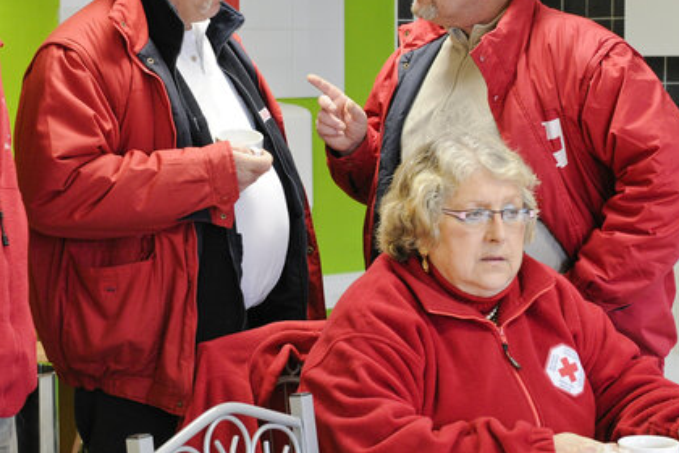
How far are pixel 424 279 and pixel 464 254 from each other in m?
0.08

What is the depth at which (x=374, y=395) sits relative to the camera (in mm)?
2155

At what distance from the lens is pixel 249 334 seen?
2.45 m

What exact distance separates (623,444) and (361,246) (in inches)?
112

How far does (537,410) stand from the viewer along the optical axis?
2257mm

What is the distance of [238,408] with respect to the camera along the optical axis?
204cm

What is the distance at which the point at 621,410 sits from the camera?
2330 mm

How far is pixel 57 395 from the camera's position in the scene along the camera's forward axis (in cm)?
323

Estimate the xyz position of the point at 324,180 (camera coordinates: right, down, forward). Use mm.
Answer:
(-53, -158, 4667)

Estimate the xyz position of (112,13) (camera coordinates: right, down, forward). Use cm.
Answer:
(-44, -42, 264)

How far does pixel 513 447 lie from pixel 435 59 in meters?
1.18

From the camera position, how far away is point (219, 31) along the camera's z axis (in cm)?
290

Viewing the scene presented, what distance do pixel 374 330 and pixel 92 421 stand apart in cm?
79

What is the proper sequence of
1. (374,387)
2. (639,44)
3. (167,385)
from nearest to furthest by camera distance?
(374,387)
(167,385)
(639,44)

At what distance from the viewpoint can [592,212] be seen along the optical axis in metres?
2.81

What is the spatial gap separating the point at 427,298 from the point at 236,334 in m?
0.40

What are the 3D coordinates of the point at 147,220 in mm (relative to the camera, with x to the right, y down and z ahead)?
(-356, -10, 2521)

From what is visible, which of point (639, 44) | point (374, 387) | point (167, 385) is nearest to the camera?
point (374, 387)

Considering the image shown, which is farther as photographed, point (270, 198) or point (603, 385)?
point (270, 198)

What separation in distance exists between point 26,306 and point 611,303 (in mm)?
1167

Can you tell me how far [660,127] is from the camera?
268cm

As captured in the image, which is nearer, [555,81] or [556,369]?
[556,369]

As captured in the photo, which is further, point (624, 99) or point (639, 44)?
point (639, 44)
